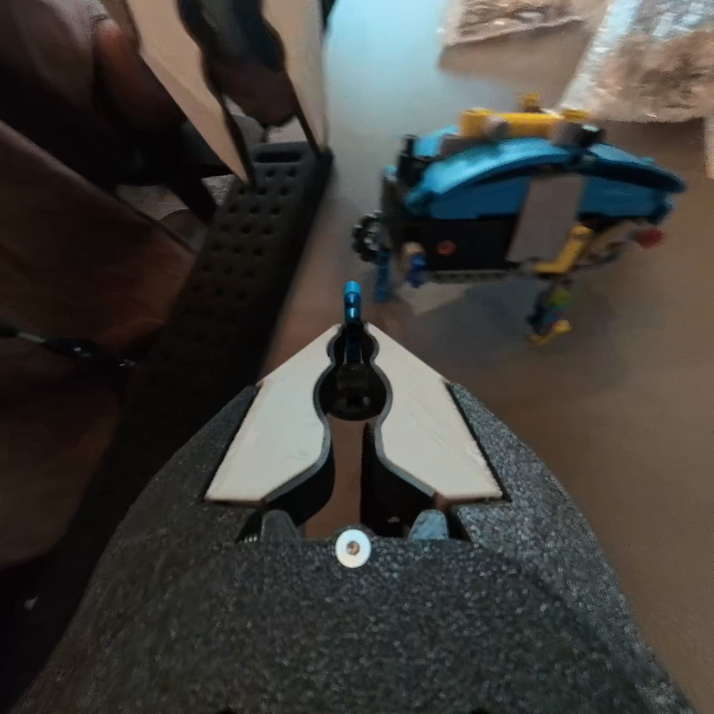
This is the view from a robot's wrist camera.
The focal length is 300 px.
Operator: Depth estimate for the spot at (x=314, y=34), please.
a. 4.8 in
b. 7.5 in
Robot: a.
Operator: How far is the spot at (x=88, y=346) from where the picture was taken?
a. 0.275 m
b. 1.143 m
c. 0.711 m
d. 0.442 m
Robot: a.
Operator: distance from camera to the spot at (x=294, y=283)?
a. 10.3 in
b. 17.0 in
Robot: a.
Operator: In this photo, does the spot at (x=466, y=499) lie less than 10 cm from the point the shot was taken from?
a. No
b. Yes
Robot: b.
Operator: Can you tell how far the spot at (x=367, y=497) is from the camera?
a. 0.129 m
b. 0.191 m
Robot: b.
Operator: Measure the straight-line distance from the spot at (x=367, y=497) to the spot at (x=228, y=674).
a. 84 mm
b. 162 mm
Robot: b.
